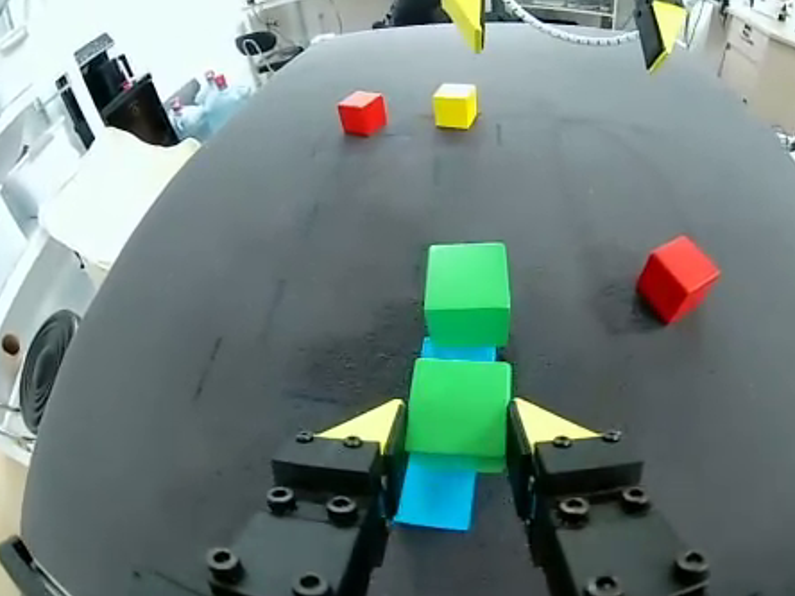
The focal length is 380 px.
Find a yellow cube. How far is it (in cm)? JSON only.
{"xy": [457, 101], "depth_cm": 29.6}
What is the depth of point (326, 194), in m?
0.27
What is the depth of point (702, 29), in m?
1.53
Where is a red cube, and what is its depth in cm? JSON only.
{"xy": [679, 276], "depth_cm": 16.4}
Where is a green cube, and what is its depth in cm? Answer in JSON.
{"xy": [468, 281], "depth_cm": 13.6}
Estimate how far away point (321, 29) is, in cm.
223.5
